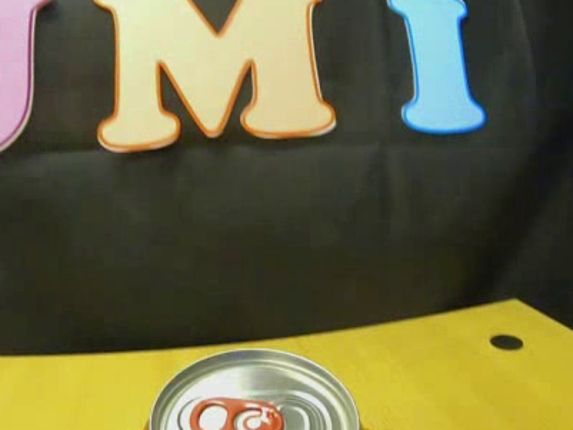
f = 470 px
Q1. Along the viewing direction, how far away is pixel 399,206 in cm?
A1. Roughly 68.2 cm.

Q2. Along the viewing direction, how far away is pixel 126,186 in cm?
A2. Roughly 59.9 cm.

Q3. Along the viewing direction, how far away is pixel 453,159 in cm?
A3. Roughly 67.3 cm.

